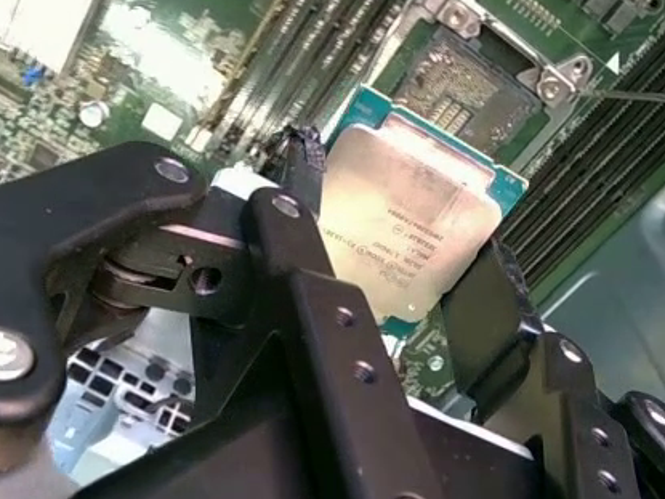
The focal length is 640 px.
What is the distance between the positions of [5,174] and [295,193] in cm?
20.9

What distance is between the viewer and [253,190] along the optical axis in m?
0.126

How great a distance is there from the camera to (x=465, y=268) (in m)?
0.156

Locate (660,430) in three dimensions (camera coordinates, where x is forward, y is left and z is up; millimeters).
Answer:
(109, -58, -32)

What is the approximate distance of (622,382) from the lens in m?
0.225

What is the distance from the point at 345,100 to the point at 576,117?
0.092 meters

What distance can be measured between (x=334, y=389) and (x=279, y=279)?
0.079ft

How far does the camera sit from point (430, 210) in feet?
0.485

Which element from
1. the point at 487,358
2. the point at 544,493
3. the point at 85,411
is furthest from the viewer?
the point at 85,411

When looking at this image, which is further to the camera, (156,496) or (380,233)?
(380,233)

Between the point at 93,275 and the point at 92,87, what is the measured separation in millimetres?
182

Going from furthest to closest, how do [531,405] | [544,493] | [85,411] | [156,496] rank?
[85,411]
[531,405]
[544,493]
[156,496]

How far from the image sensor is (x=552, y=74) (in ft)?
0.795

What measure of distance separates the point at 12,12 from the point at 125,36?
0.041m

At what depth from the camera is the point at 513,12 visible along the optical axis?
9.22 inches

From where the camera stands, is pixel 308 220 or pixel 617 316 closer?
pixel 308 220

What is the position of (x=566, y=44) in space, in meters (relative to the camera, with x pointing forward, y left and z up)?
(0.238, -0.088, 0.077)

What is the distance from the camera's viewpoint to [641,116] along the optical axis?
24.6cm

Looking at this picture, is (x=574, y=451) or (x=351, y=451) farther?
(x=574, y=451)

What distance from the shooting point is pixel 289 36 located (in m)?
0.243

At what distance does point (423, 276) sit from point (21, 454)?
0.108 meters

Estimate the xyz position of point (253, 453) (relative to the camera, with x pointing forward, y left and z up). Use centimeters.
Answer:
(7.1, 0.9, -2.3)

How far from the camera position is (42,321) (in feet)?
0.228
